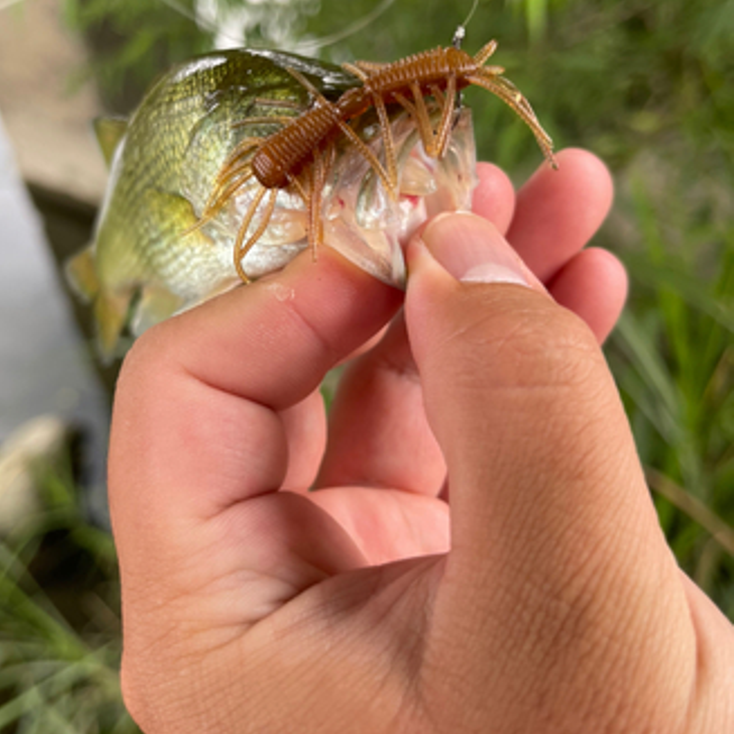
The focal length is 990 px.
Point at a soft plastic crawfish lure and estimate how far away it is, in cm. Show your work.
Position in the image: (340, 117)
Edge pixels: (200, 221), (501, 68)
Size in pixels = sqrt((501 - 200)**2 + (221 - 68)**2) = 338 px
Physical size ~ 5.0 cm
Depth = focal length * physical size / size in pixels = 990 * 5.0 / 338 = 14.6 cm
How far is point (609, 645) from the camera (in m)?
0.12
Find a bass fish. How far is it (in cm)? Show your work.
Position in the image: (279, 173)
Edge pixels: (68, 263), (512, 84)
Size in pixels = sqrt((512 - 68)**2 + (263 - 84)**2) = 479 px
Physical size ~ 7.9 cm
Depth = focal length * physical size / size in pixels = 990 * 7.9 / 479 = 16.3 cm
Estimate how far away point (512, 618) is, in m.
0.13
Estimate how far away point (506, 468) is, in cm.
13.1
